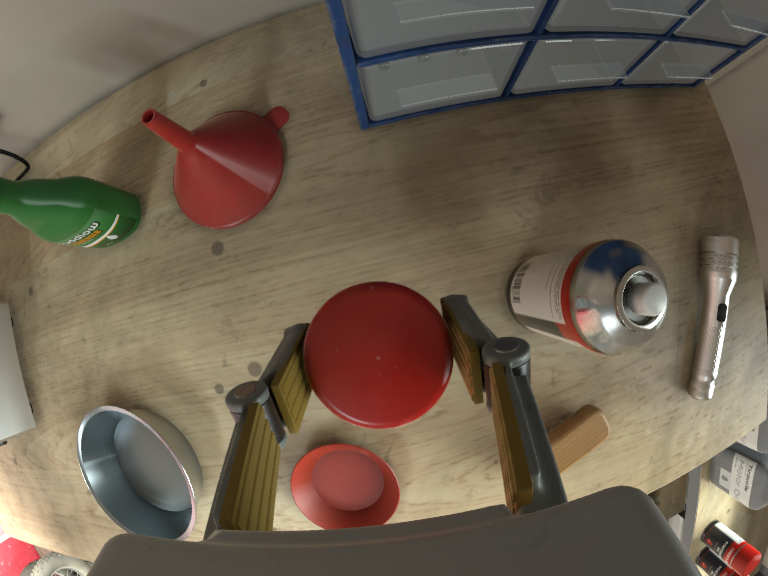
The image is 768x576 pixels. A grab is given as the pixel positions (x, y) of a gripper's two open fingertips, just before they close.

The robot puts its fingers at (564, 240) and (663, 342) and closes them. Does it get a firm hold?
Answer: Yes

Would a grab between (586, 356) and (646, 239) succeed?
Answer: Yes

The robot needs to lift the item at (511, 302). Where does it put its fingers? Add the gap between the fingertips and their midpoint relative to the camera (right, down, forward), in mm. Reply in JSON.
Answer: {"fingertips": [[555, 346], [666, 251]], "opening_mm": 88, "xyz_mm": [123, 4, 171]}

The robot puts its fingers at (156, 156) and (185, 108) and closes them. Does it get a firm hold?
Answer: Yes

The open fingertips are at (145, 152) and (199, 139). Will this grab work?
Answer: Yes

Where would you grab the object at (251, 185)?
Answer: [[166, 155], [188, 114]]

